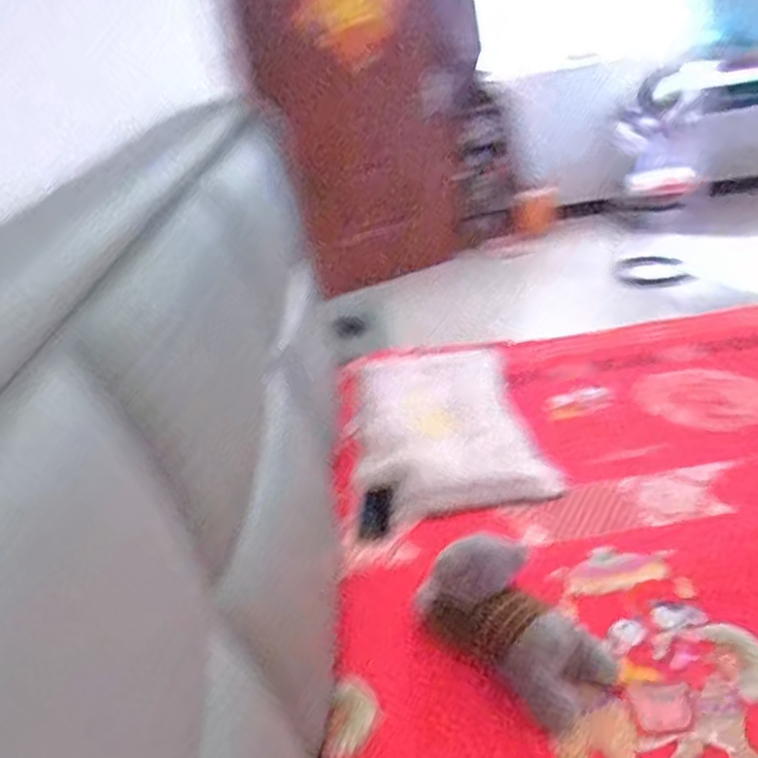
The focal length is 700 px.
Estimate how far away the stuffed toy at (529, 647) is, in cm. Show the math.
Edge pixels: (443, 550), (581, 716)
Physical size ≈ 31.7 cm
Size in pixels = √((581 − 443)² + (716 − 550)²) = 216 px
Depth = focal length × physical size ÷ size in pixels = 700 × 31.7 ÷ 216 = 102.7 cm
